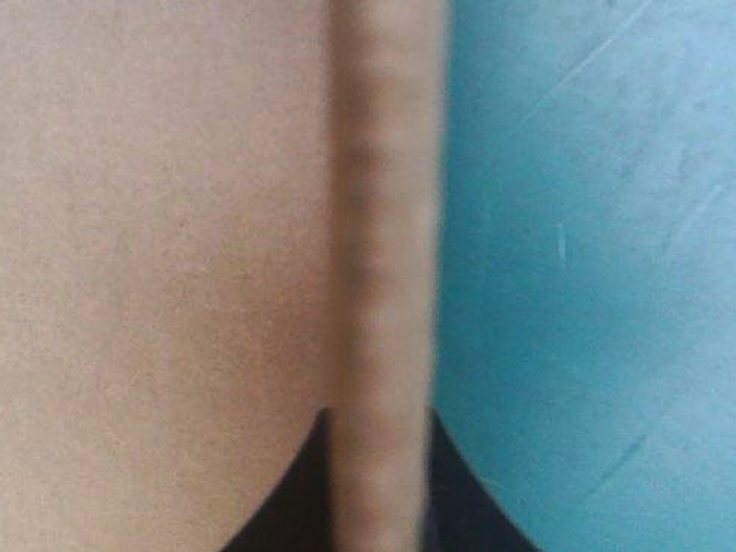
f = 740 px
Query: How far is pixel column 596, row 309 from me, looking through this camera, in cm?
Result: about 18.7cm
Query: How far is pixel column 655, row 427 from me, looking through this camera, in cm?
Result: about 19.0cm
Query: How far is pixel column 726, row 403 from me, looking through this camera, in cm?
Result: about 18.5cm
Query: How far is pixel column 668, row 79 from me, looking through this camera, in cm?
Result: about 17.2cm
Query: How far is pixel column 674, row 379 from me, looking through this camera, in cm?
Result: about 18.6cm
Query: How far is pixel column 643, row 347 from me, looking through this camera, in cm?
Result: about 18.6cm
